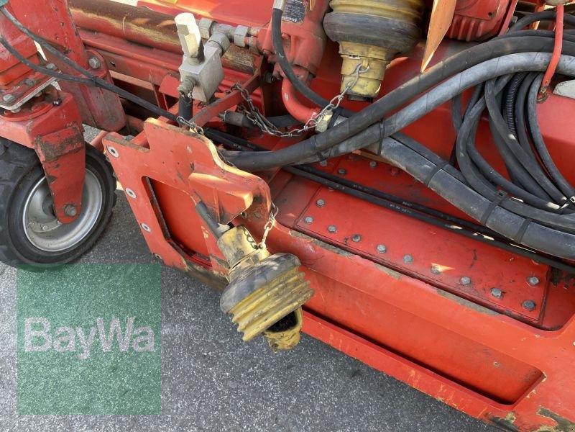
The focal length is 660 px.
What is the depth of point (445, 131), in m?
1.301
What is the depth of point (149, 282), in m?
1.777
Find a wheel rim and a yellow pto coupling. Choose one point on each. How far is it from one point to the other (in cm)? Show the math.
Wheel rim: pixel (50, 225), depth ~ 175.0 cm
Yellow pto coupling: pixel (263, 290), depth ~ 118.9 cm
Offset in the image plane ~ 59.9 cm
Depth offset = 175.0 - 118.9 = 56.1 cm
Straight-line distance = sqrt(offset in the image plane**2 + depth offset**2) = sqrt(59.9**2 + 56.1**2) = 82.1 cm
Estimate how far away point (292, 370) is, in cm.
158.4
